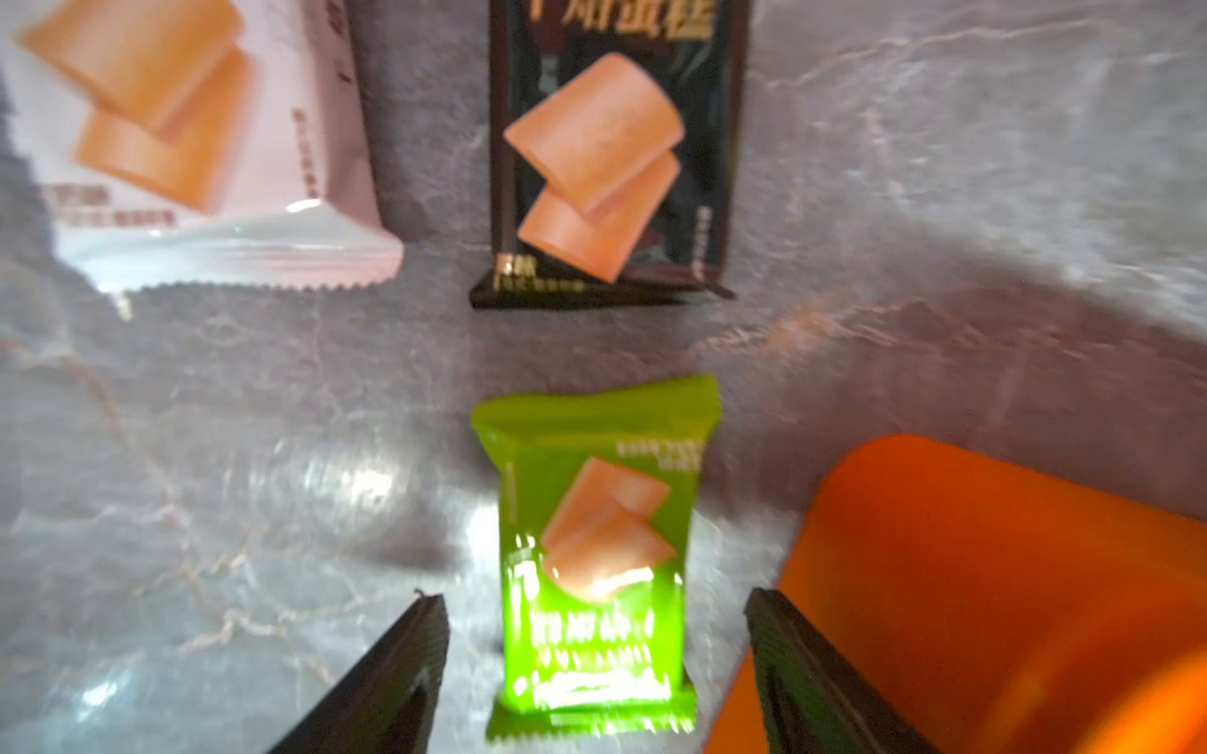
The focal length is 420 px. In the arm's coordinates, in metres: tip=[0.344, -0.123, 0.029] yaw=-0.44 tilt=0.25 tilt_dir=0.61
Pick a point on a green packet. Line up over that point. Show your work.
Green packet: pixel (594, 523)
Spot straight below the gripper: (598, 601)
Gap right in the image ≈ -0.001 m
Gap up in the image ≈ 0.019 m
Image right, in the arm's axes = (cos(yaw), sin(yaw)) = (cos(-0.44), sin(-0.44)) = (0.905, -0.426)
Image up, in the arm's axes = (-sin(yaw), cos(yaw)) = (0.426, 0.905)
Move = gap right · image right + gap up · image up = -0.001 · (0.905, -0.426) + 0.019 · (0.426, 0.905) = (0.007, 0.018) m
Goal = tip + move = (0.344, -0.123) + (0.007, 0.018) = (0.351, -0.105) m
Distance to move = √(0.007² + 0.018²) = 0.019 m
Lined up already (within 0.02 m)? 0.019 < 0.02, so yes
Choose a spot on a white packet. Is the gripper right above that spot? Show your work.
White packet: pixel (196, 143)
Spot straight below the gripper: (598, 601)
Gap right in the image ≈ -0.064 m
Gap up in the image ≈ 0.089 m
Image right, in the arm's axes = (cos(yaw), sin(yaw)) = (cos(-0.44), sin(-0.44)) = (0.905, -0.426)
Image up, in the arm's axes = (-sin(yaw), cos(yaw)) = (0.426, 0.905)
Move = gap right · image right + gap up · image up = -0.064 · (0.905, -0.426) + 0.089 · (0.426, 0.905) = (-0.020, 0.108) m
Goal = tip + move = (0.344, -0.123) + (-0.020, 0.108) = (0.324, -0.015) m
Distance to move = √((-0.020)² + 0.108²) = 0.110 m
Lined up (within 0.02 m)? 0.110 ≥ 0.02, so no
